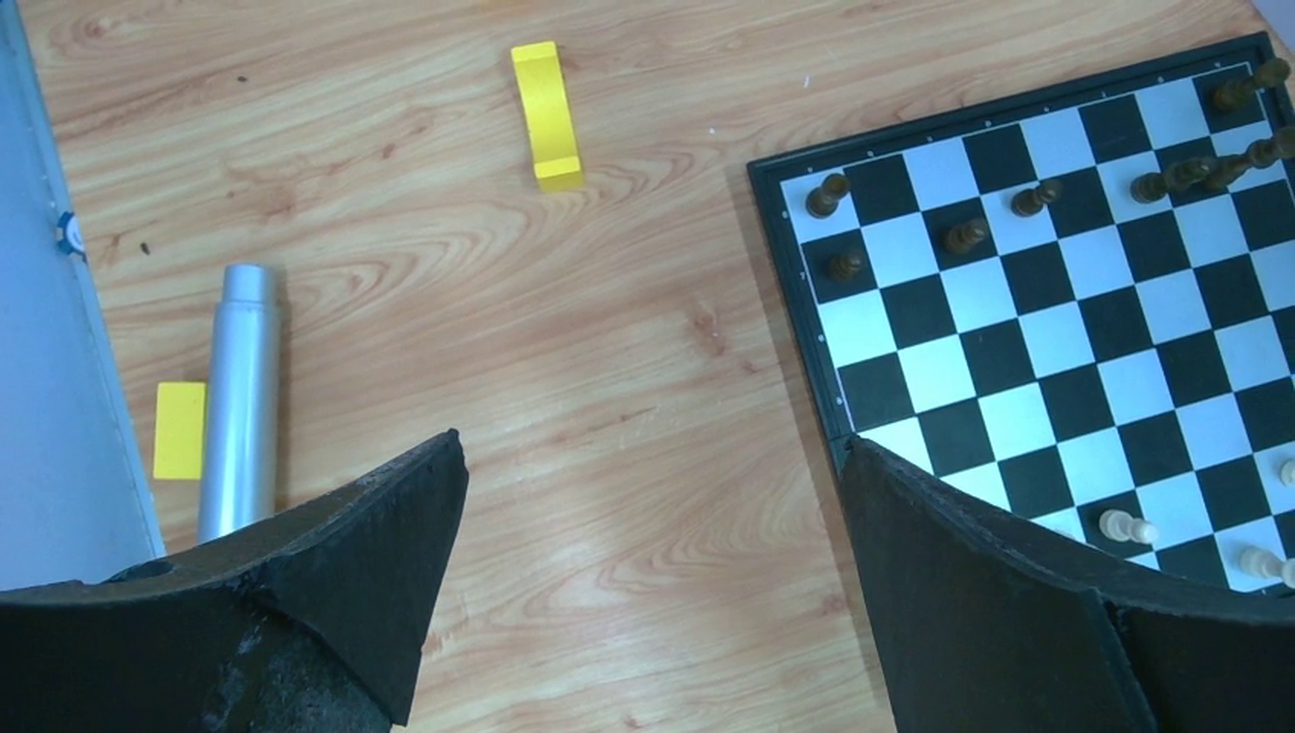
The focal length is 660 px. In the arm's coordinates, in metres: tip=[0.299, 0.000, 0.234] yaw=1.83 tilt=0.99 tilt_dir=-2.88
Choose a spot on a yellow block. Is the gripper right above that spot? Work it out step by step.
Yellow block: at (536, 67)
Spot straight below the gripper: (651, 444)
Error right in the image ≈ -0.067 m
Error up in the image ≈ 0.206 m
Image right, in the arm's axes = (cos(yaw), sin(yaw)) = (cos(1.83), sin(1.83)) = (-0.256, 0.967)
Image up, in the arm's axes = (-sin(yaw), cos(yaw)) = (-0.967, -0.256)
Move = error right × image right + error up × image up = -0.067 × (-0.256, 0.967) + 0.206 × (-0.967, -0.256) = (-0.182, -0.118) m
Target = tip + move = (0.299, 0.000) + (-0.182, -0.118) = (0.117, -0.118) m
Length of the move = √((-0.182)² + (-0.118)²) = 0.217 m
Lined up (within 0.02 m)? 0.217 ≥ 0.02, so no
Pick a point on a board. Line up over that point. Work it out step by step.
Board: at (1063, 362)
Spot straight below the gripper: (651, 444)
Error right in the image ≈ 0.227 m
Error up in the image ≈ 0.048 m
Image right, in the arm's axes = (cos(yaw), sin(yaw)) = (cos(1.83), sin(1.83)) = (-0.256, 0.967)
Image up, in the arm's axes = (-sin(yaw), cos(yaw)) = (-0.967, -0.256)
Move = error right × image right + error up × image up = 0.227 × (-0.256, 0.967) + 0.048 × (-0.967, -0.256) = (-0.105, 0.207) m
Target = tip + move = (0.299, 0.000) + (-0.105, 0.207) = (0.194, 0.207) m
Length of the move = √((-0.105)² + 0.207²) = 0.232 m
Lined up already (within 0.02 m)? 0.232 ≥ 0.02, so no
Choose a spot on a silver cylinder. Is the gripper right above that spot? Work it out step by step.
Silver cylinder: at (240, 442)
Spot straight below the gripper: (651, 444)
Error right in the image ≈ -0.210 m
Error up in the image ≈ -0.002 m
Image right, in the arm's axes = (cos(yaw), sin(yaw)) = (cos(1.83), sin(1.83)) = (-0.256, 0.967)
Image up, in the arm's axes = (-sin(yaw), cos(yaw)) = (-0.967, -0.256)
Move = error right × image right + error up × image up = -0.210 × (-0.256, 0.967) + (-0.002) × (-0.967, -0.256) = (0.056, -0.203) m
Target = tip + move = (0.299, 0.000) + (0.056, -0.203) = (0.355, -0.203) m
Length of the move = √(0.056² + (-0.203)²) = 0.211 m
Lined up (within 0.02 m)? 0.211 ≥ 0.02, so no
